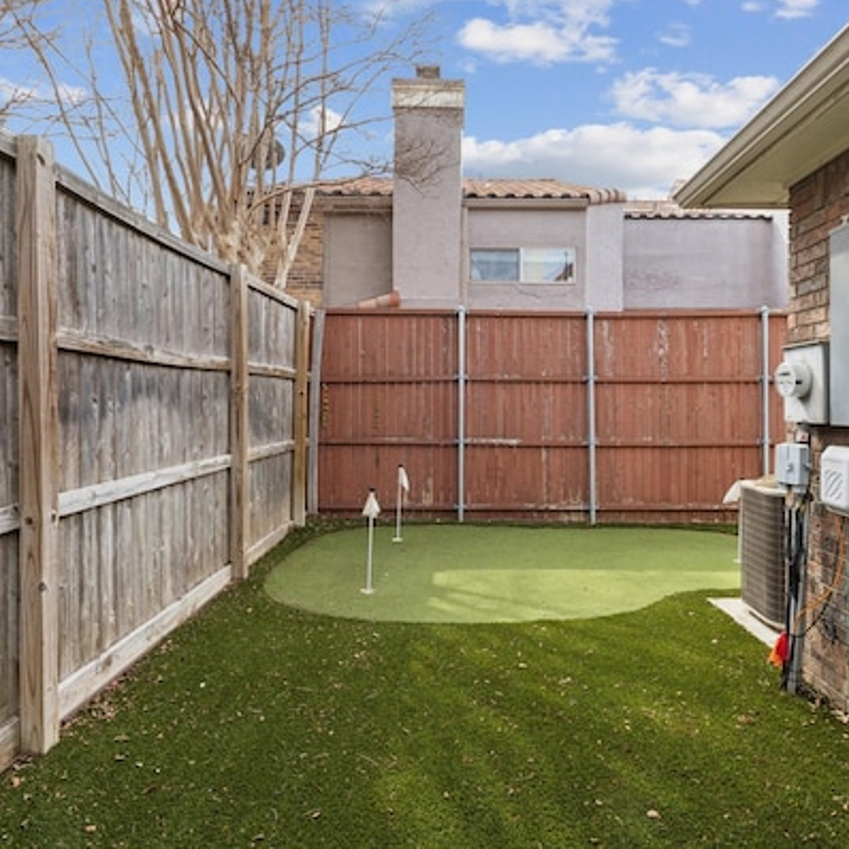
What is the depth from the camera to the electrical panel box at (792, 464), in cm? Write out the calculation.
Edge pixels: (795, 442), (795, 492)
Real span across the line of sight ≈ 24.9 cm
Span in pixels = 492 − 442 = 50 px
Focal length ≈ 760 px
Distance = focal length × real span / span in pixels = 760 × 24.9 / 50 = 378.5 cm
